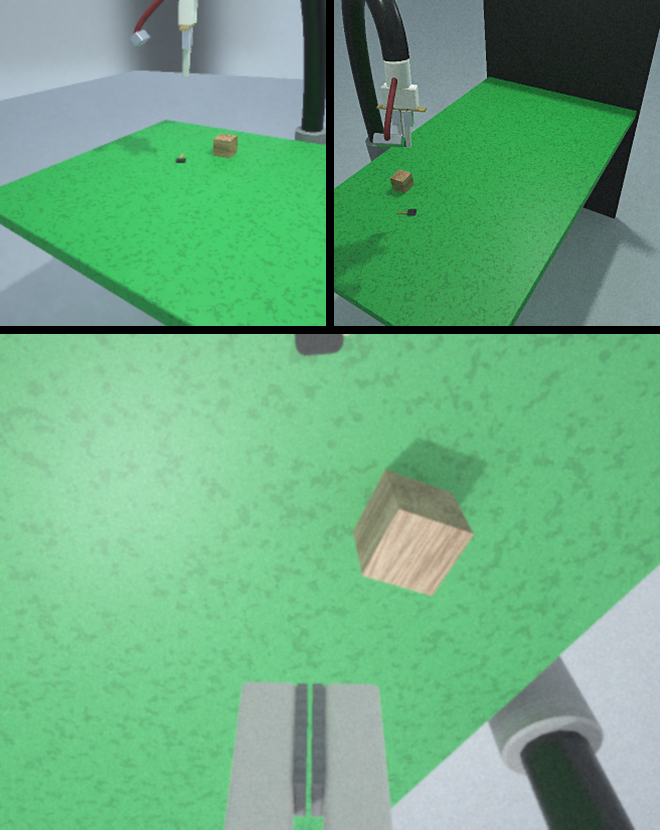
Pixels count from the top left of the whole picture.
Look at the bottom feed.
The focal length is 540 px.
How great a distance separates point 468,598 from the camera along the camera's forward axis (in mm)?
399

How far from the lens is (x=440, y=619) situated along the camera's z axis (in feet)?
1.345

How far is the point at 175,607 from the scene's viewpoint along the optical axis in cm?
38.2

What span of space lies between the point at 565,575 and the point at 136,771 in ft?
1.353

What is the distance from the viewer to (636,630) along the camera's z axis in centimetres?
133.8

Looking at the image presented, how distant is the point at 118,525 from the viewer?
1.104 ft

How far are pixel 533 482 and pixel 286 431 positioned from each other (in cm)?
15.8

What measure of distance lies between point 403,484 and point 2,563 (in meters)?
0.268

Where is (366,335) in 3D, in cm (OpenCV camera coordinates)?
(1.9, -12.8, 28.0)

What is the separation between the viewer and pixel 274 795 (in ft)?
0.308

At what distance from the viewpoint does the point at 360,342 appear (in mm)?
282

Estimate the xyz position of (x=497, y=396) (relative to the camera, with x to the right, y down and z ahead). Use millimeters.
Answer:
(94, -104, 307)

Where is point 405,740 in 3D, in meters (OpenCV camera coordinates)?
(0.070, 0.147, 0.502)

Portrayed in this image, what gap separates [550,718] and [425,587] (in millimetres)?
223

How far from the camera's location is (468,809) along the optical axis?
71.22 inches

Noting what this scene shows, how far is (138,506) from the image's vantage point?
329 mm

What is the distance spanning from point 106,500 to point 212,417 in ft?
0.291

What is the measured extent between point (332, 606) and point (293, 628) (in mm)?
36
